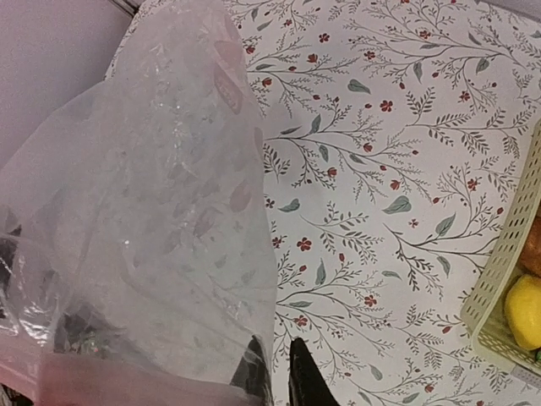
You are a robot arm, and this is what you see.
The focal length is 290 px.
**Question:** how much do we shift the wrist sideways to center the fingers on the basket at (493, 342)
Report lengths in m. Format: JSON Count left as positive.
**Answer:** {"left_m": -0.219}

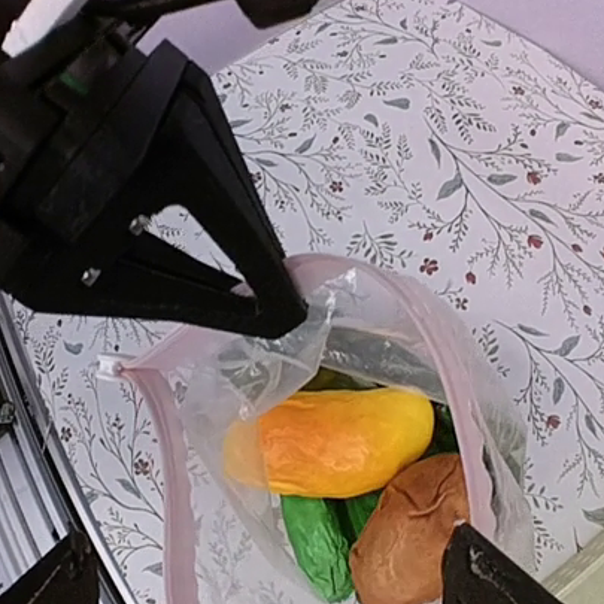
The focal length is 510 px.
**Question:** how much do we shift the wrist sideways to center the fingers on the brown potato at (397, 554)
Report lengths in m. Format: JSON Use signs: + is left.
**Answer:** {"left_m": -0.063}

